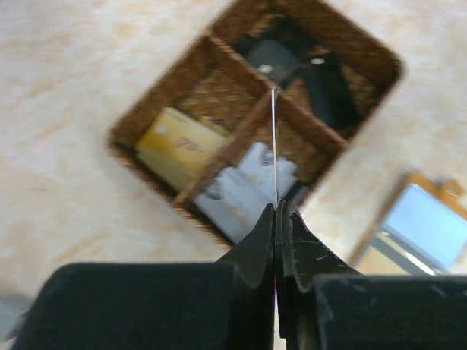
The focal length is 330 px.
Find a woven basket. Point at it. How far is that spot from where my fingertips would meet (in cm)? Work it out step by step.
Where the fingertips would meet: pixel (281, 210), depth ~ 14.9 cm
Woven basket: pixel (212, 86), depth ~ 40.2 cm
Ahead = object depth - fingertip depth = 40.2 - 14.9 = 25.3 cm
Right of the fingertips ~ -8.4 cm
Down from the fingertips ~ -11.9 cm
Distance = sqrt(ahead**2 + right**2 + down**2) = sqrt(25.3**2 + (-8.4)**2 + (-11.9)**2) = 29.2 cm
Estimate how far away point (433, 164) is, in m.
0.404
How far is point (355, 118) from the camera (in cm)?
40.2
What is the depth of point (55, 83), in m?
0.397
